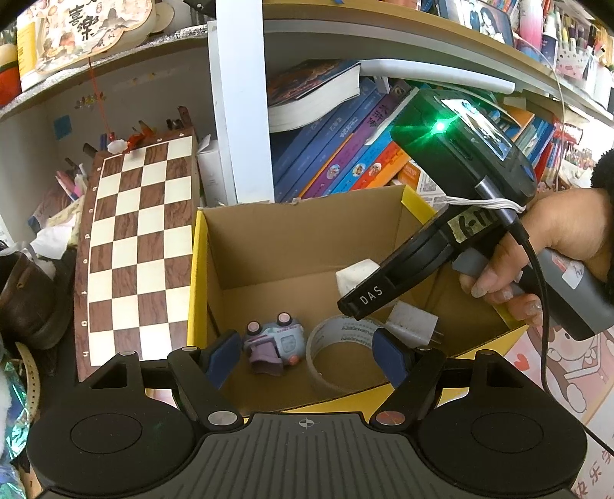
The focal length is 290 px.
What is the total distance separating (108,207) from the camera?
0.865 ft

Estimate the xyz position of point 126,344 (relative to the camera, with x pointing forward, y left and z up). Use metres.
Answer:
(0.221, 0.170, -0.074)

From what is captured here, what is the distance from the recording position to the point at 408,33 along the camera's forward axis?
0.987 feet

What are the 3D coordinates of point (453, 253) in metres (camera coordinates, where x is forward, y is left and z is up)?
(0.136, -0.076, 0.006)

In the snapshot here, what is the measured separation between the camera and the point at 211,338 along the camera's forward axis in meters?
0.21

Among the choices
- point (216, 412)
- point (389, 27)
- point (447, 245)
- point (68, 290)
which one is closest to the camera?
point (216, 412)

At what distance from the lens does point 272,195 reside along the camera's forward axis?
0.963 feet

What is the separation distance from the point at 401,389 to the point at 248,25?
0.27 m

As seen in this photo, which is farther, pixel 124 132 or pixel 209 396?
pixel 124 132

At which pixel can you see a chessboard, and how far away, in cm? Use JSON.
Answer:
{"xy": [138, 238], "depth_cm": 25.6}

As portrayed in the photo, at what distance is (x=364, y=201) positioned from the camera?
31.5 cm

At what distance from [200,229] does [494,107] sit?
19.73 inches

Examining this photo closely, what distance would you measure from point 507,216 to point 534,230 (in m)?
0.04

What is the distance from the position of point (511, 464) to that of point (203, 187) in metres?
0.39

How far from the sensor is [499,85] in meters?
0.25

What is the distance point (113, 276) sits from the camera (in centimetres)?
24.0

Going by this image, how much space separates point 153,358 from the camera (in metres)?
0.22

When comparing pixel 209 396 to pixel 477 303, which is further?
pixel 477 303
